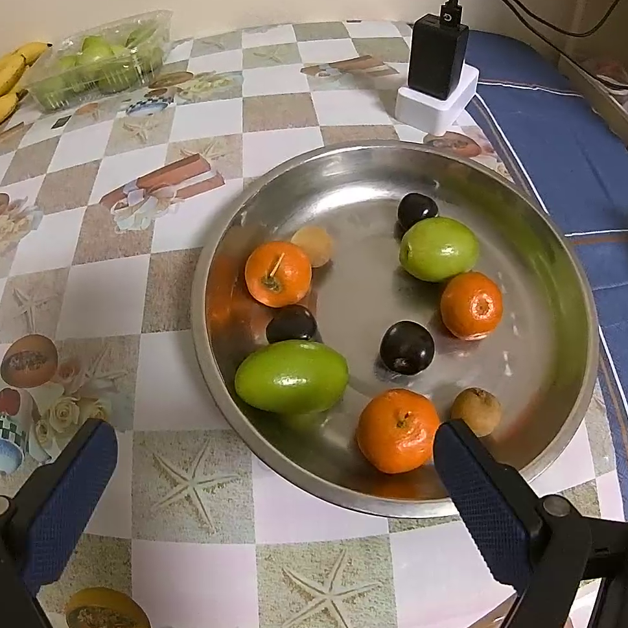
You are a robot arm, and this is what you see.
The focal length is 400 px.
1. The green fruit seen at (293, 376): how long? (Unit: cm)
It measures roughly 5.3 centimetres.
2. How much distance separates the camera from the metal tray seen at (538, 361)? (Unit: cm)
Somewhere near 19.6 centimetres.
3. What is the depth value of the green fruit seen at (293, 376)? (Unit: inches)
Maybe 7.0 inches.
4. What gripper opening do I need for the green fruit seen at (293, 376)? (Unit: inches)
About 1.4 inches across.
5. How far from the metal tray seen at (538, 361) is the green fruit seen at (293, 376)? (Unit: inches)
Looks like 5.9 inches.
